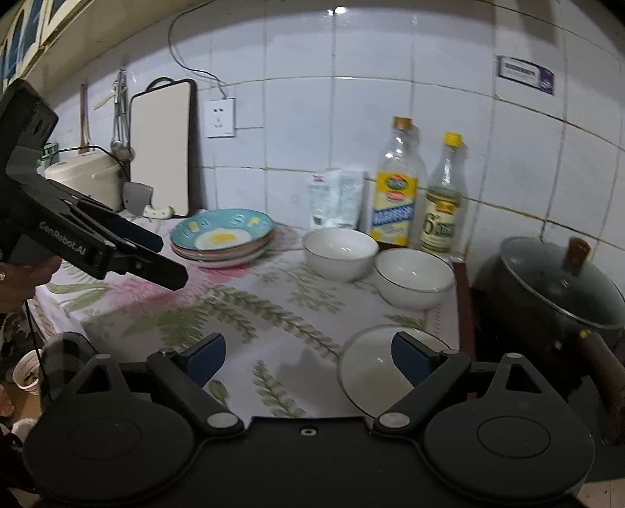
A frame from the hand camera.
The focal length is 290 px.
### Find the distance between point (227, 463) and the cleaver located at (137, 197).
Close to 888 mm.

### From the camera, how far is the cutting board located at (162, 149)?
About 661 mm.

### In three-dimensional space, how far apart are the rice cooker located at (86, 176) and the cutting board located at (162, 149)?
253 mm or so.

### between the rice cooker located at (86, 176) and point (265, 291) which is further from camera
Farther: the rice cooker located at (86, 176)

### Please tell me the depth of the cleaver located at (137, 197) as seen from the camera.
Around 742 mm.

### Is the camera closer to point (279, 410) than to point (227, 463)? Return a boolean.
false

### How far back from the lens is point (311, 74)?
The camera is 479 mm from point (311, 74).

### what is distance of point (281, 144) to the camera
Roughly 581 mm from the viewpoint.

